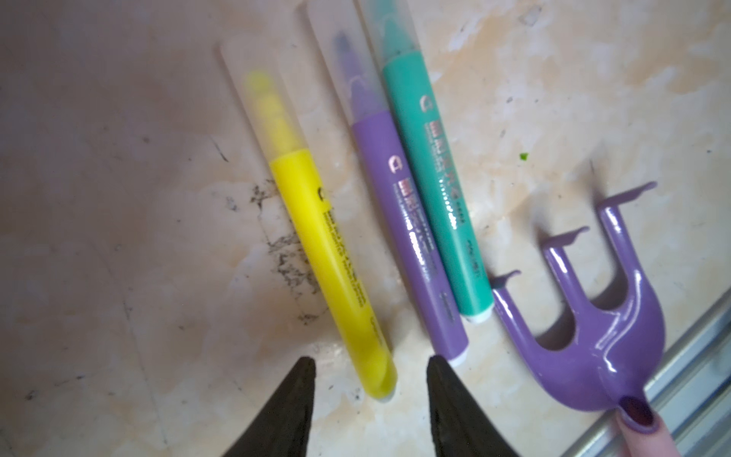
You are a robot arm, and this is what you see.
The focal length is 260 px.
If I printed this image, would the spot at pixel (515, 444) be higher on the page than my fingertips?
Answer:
no
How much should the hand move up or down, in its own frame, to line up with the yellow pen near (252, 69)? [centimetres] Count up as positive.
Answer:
+9.3
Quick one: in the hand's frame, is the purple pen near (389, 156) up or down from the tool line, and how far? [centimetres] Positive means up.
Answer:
+6.8
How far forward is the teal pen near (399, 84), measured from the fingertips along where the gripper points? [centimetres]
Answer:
3.6
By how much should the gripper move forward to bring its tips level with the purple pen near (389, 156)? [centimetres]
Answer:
2.9
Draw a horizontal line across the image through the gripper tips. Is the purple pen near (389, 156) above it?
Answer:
yes
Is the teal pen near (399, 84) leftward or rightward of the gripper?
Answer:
right
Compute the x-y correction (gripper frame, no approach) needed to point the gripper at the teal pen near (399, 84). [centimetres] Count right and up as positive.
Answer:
[+1.0, +8.9]
